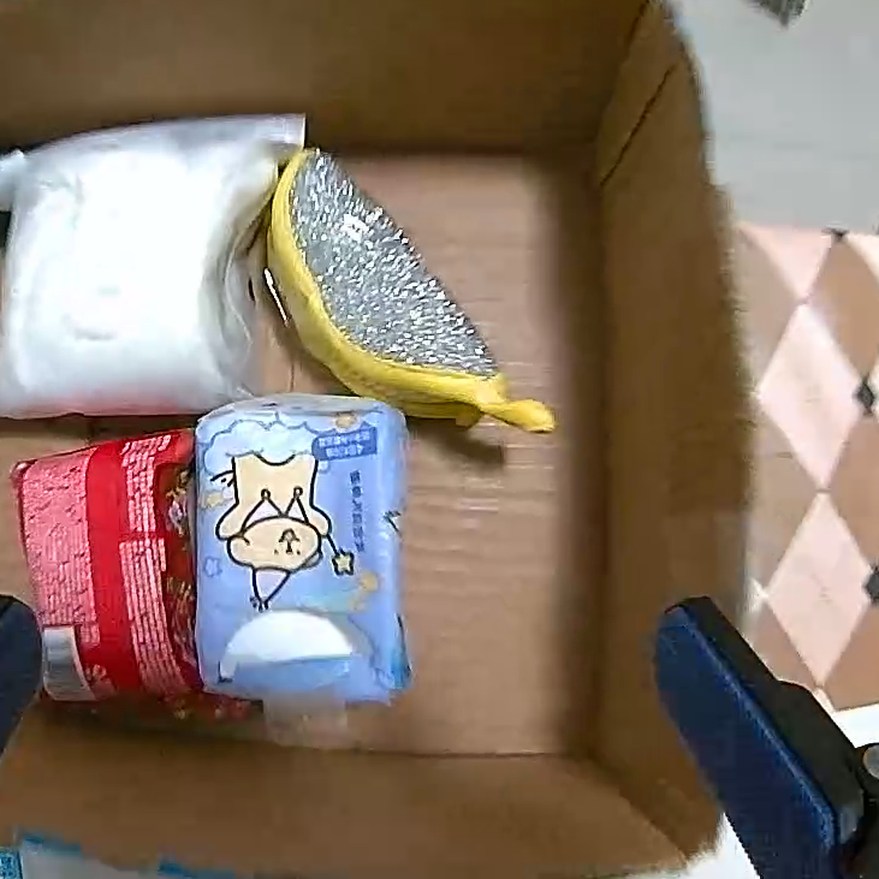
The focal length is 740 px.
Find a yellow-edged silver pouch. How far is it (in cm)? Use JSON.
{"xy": [375, 285], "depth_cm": 24.9}
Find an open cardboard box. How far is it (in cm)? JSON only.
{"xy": [664, 321], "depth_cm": 21.0}
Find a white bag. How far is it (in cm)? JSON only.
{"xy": [123, 273], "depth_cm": 23.9}
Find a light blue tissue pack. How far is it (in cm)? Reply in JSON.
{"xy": [303, 538], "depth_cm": 23.2}
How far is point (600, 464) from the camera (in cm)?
26.4
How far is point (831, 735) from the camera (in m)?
0.066
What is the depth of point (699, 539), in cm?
18.0
